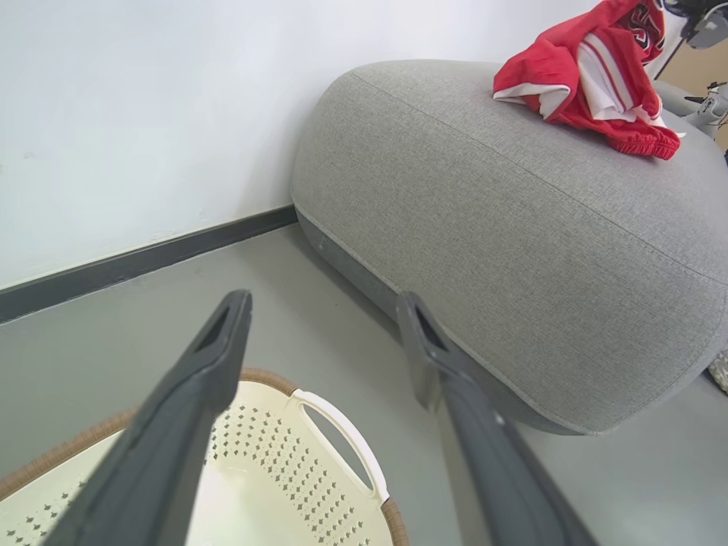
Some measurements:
Is the dark baseboard at x=61, y=283 further back in the scene than the surface at x=283, y=413? (yes/no)

yes

Let me know the depth of the light-grey seat at x=500, y=250.

414 millimetres

How far away does the red clothing at x=591, y=84 sit from the point where this was shot?

435 millimetres

Of the two, the surface at x=265, y=126 and the surface at x=491, y=110, which one is farther back?

the surface at x=265, y=126

Between the dark baseboard at x=61, y=283 and the red clothing at x=591, y=84, how far is it?

681 millimetres

I need the actual distance from the surface at x=491, y=110 to the light-grey seat at x=500, y=250, not the on-screen one.

172 millimetres

The surface at x=713, y=243 or the surface at x=563, y=462: which one is farther away from the camera?

the surface at x=563, y=462

